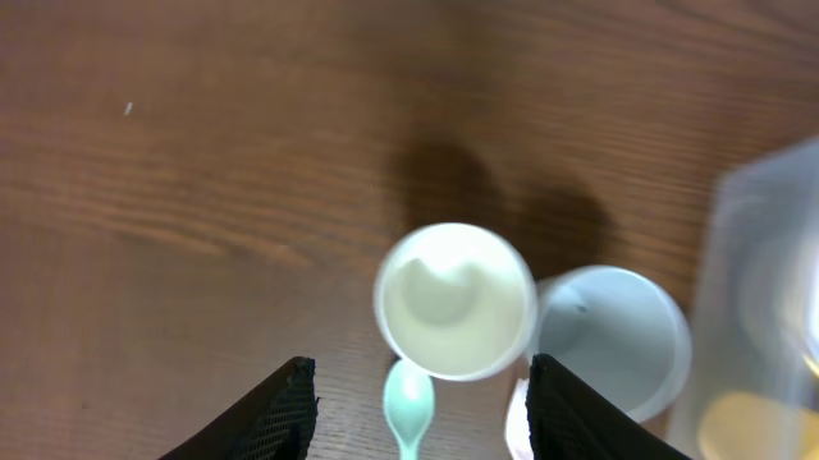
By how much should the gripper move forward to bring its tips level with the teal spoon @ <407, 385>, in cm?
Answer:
12.9
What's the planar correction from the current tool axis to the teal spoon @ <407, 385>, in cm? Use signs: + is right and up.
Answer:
(-0.3, -13.8)
